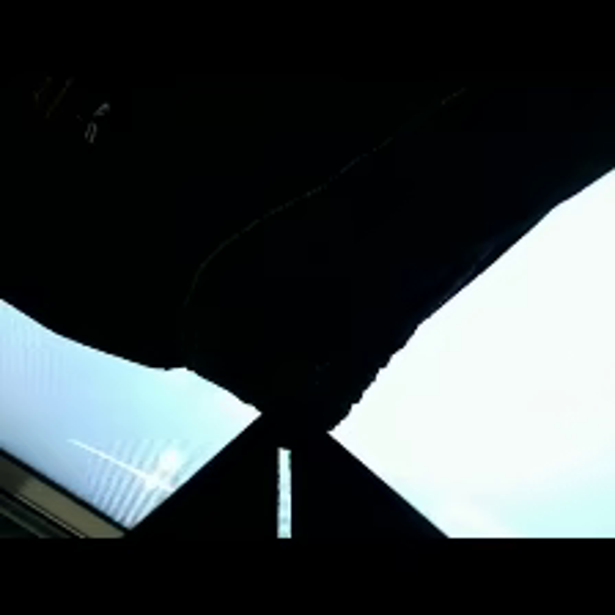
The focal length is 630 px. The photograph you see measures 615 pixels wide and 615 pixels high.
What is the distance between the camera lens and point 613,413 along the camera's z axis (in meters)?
0.216

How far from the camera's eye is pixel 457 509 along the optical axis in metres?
0.239

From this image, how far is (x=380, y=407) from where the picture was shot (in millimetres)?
237

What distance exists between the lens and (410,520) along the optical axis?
0.425ft

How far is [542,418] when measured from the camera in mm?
223

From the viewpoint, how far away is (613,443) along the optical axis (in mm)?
218

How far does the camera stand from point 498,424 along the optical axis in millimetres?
227

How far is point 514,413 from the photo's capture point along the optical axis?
0.737 ft

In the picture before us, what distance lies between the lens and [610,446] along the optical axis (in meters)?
0.219

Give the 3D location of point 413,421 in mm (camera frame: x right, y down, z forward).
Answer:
(55, 30, 235)
